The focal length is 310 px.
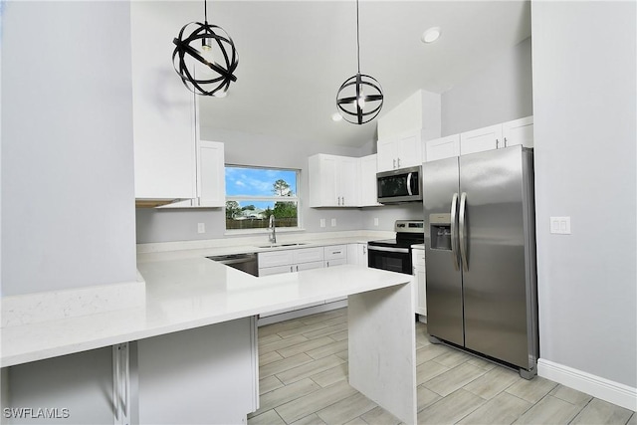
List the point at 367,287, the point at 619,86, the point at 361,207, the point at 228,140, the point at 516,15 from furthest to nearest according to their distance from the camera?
the point at 361,207 > the point at 228,140 > the point at 516,15 > the point at 619,86 > the point at 367,287

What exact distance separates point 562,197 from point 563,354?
3.65 feet

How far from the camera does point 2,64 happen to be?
1.09 metres

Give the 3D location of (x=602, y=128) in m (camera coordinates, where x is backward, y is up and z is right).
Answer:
(-2.02, 0.54, 1.85)

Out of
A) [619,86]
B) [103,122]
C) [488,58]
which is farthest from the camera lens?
[488,58]

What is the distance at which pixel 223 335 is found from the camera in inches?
62.1

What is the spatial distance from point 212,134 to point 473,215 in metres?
3.06

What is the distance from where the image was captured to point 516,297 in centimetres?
230

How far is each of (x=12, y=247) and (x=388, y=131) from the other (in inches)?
151

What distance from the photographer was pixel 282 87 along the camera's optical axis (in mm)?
3350

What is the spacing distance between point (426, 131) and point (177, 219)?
3.11 metres

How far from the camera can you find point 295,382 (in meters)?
2.28

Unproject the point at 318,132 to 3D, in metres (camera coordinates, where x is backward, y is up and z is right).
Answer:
(-4.44, 1.14, -0.01)

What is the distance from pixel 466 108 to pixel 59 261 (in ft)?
12.9

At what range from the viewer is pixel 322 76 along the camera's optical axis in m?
3.29

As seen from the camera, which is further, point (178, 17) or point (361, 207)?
point (361, 207)

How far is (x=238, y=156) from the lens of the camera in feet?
13.3

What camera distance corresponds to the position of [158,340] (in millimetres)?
1398

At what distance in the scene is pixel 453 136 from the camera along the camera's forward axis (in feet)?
11.1

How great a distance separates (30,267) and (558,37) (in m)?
3.30

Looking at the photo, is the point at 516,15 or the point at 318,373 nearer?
the point at 318,373

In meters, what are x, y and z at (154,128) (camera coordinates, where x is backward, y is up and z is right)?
(-1.57, 0.42, -0.83)

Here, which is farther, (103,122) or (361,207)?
(361,207)
